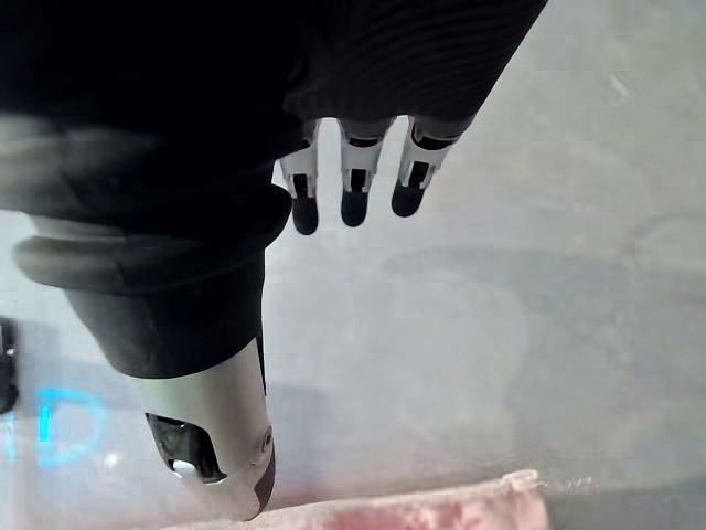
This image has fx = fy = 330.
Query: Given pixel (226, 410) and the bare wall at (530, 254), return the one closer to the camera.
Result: pixel (226, 410)
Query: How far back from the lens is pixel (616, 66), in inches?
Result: 12.9 inches
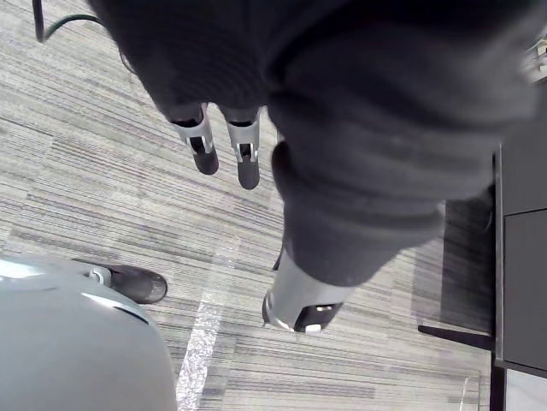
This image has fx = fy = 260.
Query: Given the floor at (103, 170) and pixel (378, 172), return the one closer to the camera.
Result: pixel (378, 172)
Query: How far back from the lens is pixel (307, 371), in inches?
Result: 26.9 inches
